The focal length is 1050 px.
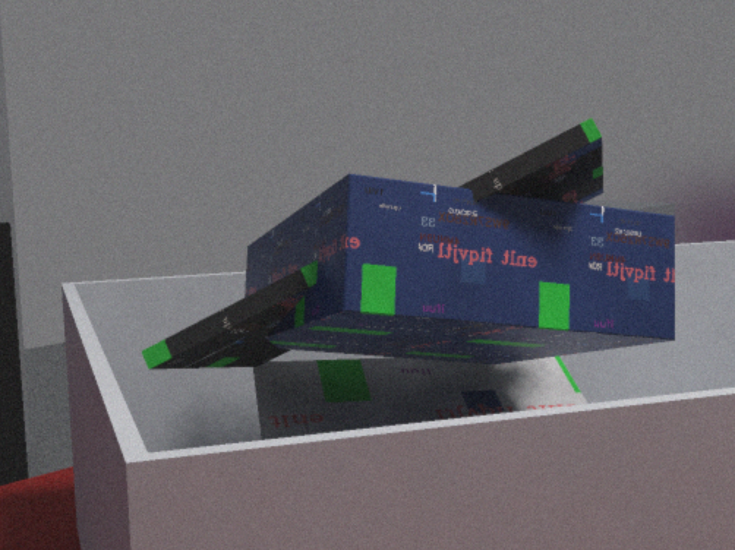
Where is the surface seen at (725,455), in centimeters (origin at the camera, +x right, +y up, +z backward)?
(13.2, -6.7, -38.9)

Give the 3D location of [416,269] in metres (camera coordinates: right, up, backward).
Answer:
(0.022, 0.002, -0.478)

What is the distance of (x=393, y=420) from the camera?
0.643m

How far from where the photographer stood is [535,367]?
707mm

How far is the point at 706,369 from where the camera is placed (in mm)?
859

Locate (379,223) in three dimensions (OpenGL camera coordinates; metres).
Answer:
(0.006, 0.023, -0.476)

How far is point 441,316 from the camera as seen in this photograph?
0.479 metres

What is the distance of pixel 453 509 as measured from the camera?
1.166 feet

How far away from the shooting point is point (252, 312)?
513 millimetres

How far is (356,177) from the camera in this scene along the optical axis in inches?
18.69

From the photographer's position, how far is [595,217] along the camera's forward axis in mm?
515

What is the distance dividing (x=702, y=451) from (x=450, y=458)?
0.328 ft

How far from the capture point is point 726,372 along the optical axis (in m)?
0.866
